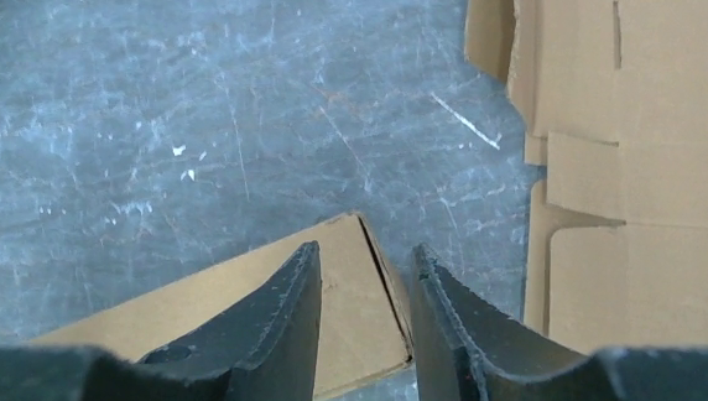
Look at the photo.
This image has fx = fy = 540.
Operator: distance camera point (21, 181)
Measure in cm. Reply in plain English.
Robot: In this image, the depth of point (21, 181) is roughly 45.8 centimetres.
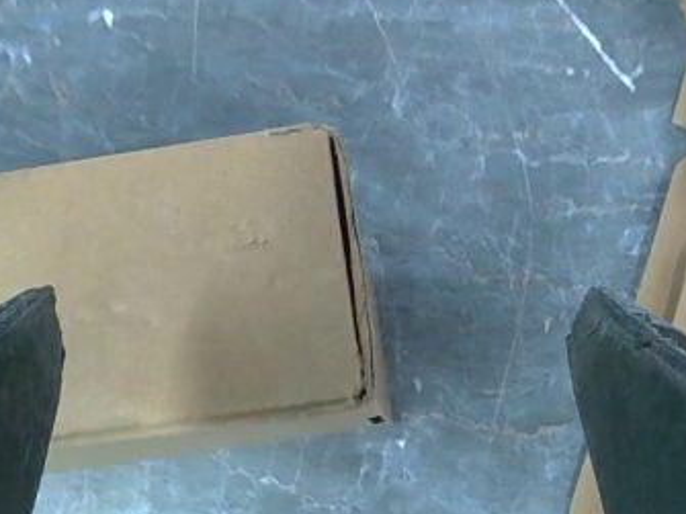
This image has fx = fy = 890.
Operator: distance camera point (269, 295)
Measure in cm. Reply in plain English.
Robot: In this image, the depth of point (269, 295) is roughly 18.4 centimetres.
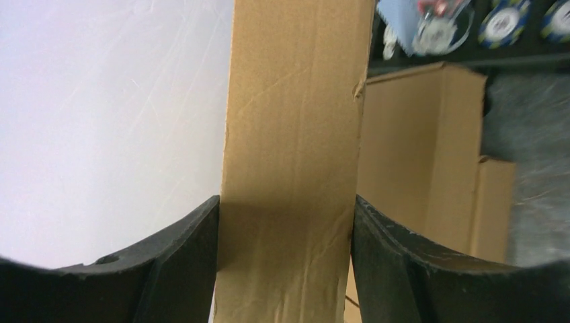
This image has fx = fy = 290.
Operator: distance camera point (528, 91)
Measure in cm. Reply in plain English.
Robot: In this image, the depth of point (528, 91) is roughly 30.0 centimetres.
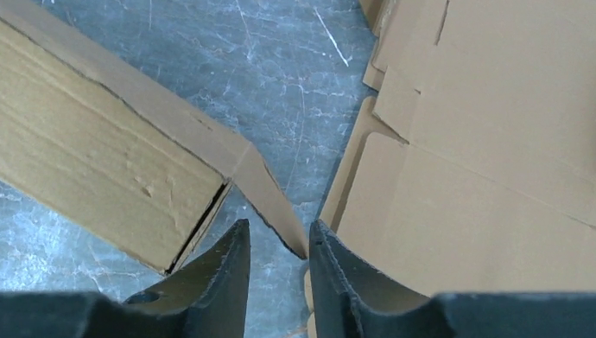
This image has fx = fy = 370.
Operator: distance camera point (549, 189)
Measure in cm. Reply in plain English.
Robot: In this image, the depth of point (549, 189) is roughly 43.6 centimetres.
